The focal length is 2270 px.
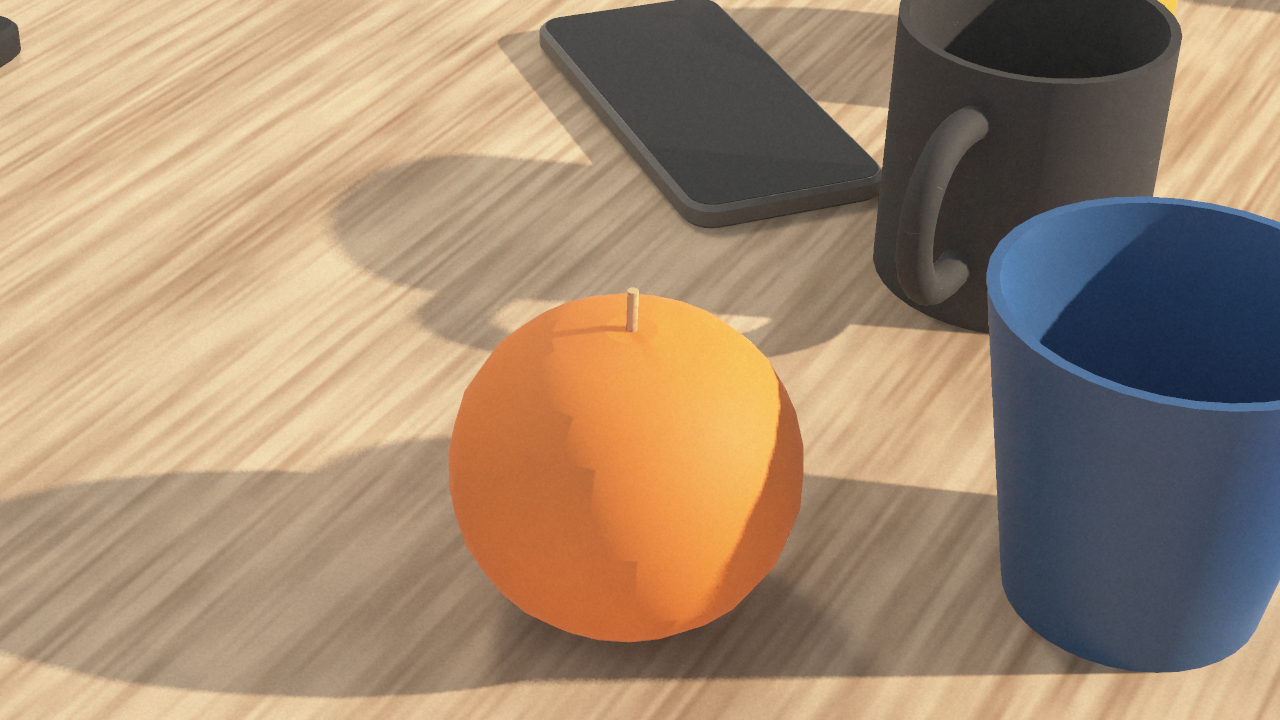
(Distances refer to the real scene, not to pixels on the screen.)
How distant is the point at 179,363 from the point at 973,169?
0.22 meters

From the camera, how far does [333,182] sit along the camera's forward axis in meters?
0.70

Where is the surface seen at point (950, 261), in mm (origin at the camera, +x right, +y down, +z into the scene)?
(86, -27, 632)

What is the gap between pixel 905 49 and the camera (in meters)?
0.63

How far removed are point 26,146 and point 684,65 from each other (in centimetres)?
21.6

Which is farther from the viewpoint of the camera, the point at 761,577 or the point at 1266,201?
the point at 1266,201

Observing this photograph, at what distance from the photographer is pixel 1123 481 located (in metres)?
0.49

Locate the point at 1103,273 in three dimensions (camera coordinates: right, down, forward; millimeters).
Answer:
(112, -21, 548)

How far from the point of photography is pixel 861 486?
0.58 metres

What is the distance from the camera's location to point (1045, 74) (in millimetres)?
681

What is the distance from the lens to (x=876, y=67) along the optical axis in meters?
0.79

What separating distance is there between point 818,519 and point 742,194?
5.92 inches

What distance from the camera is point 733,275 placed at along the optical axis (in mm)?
668

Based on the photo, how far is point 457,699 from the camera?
1.681ft

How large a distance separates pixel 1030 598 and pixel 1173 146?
0.849 ft

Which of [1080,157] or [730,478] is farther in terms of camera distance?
[1080,157]

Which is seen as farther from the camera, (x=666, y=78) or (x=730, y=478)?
(x=666, y=78)

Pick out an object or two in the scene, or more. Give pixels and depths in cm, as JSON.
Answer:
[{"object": "cup", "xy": [1120, 469], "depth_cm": 48.8}, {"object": "mug", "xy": [1011, 131], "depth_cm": 61.1}]
